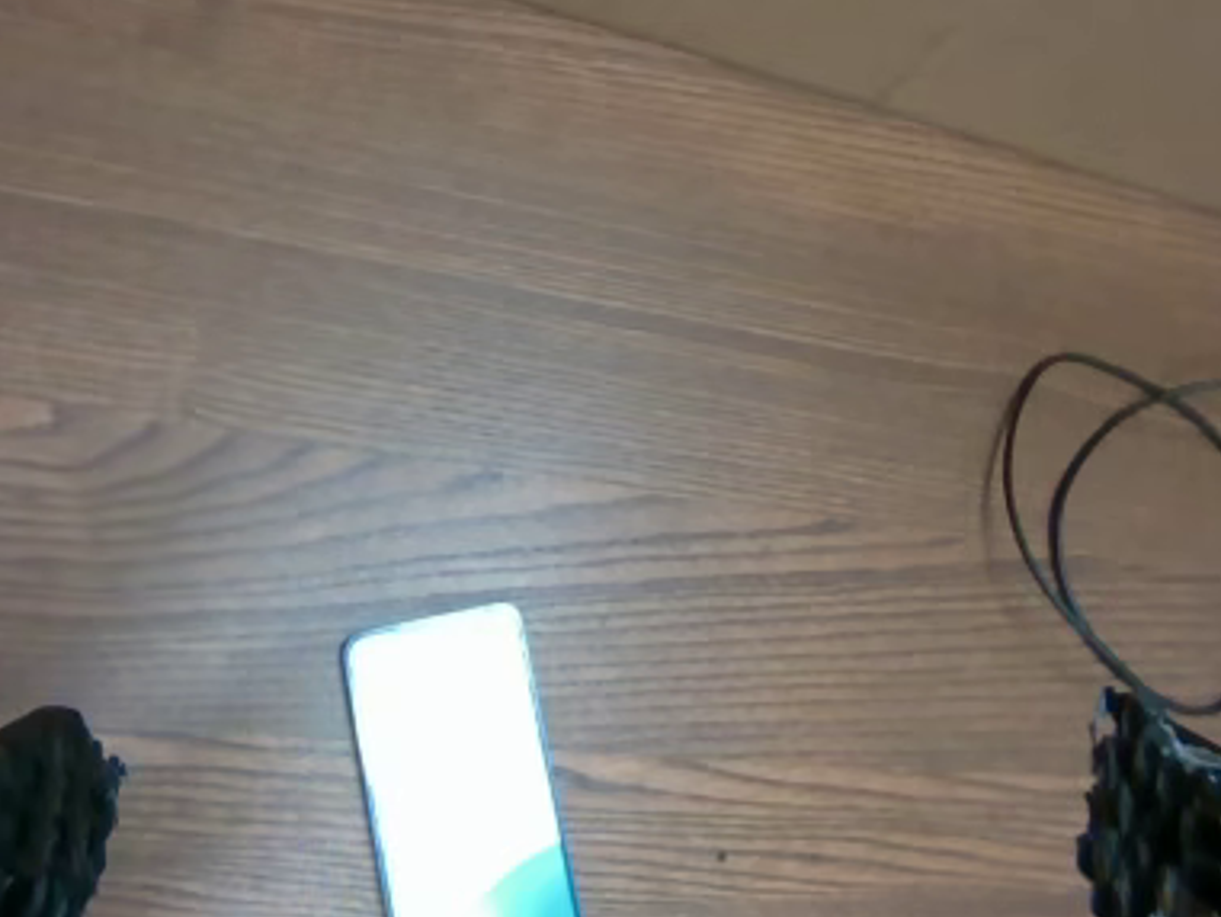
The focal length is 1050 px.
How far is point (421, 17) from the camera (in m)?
0.528
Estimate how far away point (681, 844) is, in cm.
45.8
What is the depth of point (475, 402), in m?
0.481
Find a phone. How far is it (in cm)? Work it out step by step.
Pixel: (453, 745)
Edge pixels: (369, 817), (549, 784)
Size in the image = sqrt((549 - 369)^2 + (817 - 784)^2) = 183 px
Real size ≈ 7.4 cm
Depth = focal length * real size / size in the image = 1050 * 7.4 / 183 = 42.5 cm
